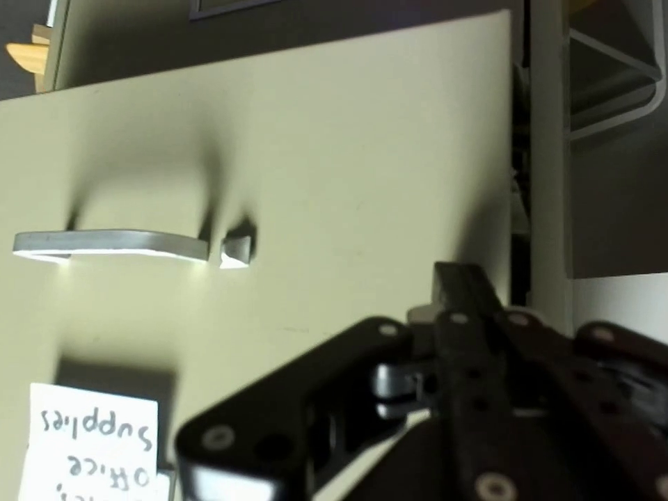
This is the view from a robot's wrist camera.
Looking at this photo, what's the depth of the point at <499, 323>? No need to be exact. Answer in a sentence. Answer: The camera is 13 centimeters from the point at <499, 323>.
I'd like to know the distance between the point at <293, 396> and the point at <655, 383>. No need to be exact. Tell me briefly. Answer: approx 8 centimeters
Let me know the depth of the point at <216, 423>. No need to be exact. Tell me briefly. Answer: Roughly 9 centimeters from the viewpoint.
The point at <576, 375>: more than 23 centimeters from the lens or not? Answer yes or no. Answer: No.
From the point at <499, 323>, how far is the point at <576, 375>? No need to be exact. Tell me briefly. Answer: About 3 centimeters.
